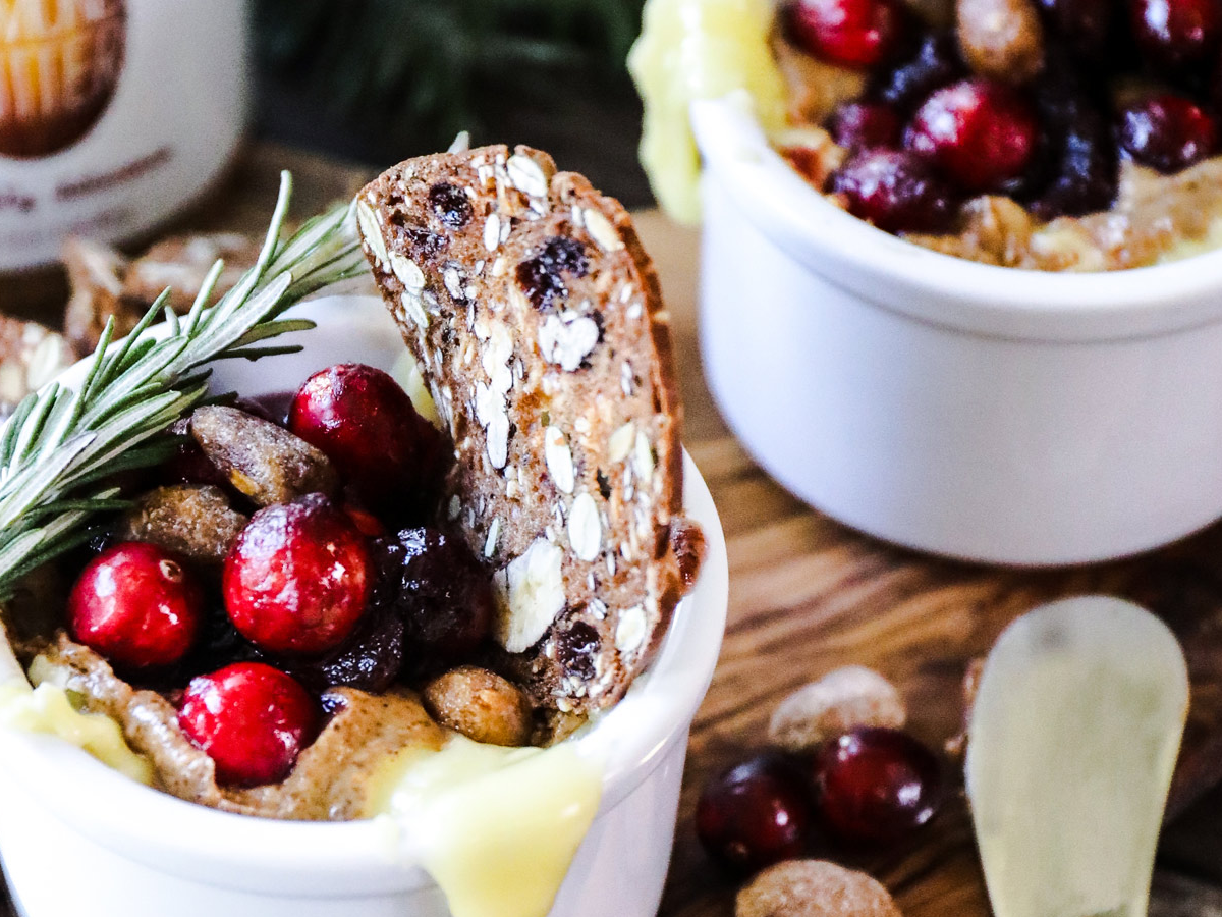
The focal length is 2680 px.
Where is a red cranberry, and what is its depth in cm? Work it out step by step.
Pixel: (297, 578)
Endpoints: (268, 651), (328, 500)
Size in pixels = √((328 − 268)² + (651 − 500)²) = 162 px
Actual size ≈ 1.8 cm
Depth = focal length × actual size / size in pixels = 2680 × 1.8 / 162 = 29.8 cm
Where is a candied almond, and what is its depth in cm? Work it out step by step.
Pixel: (816, 910)
Endpoints: (734, 903), (899, 916)
Size in pixels = √((899 − 734)² + (916 − 903)²) = 166 px
Actual size ≈ 2.0 cm
Depth = focal length × actual size / size in pixels = 2680 × 2.0 / 166 = 32.3 cm
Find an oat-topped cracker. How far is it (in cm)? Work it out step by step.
Pixel: (543, 401)
Endpoints: (474, 150), (620, 696)
Size in pixels = √((620 − 474)² + (696 − 150)²) = 565 px
Actual size ≈ 6.3 cm
Depth = focal length × actual size / size in pixels = 2680 × 6.3 / 565 = 29.9 cm
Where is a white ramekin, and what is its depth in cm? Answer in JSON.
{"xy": [1018, 357], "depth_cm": 35.9}
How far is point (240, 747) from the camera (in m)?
0.29
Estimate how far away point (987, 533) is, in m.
0.38
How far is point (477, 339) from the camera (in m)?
0.31
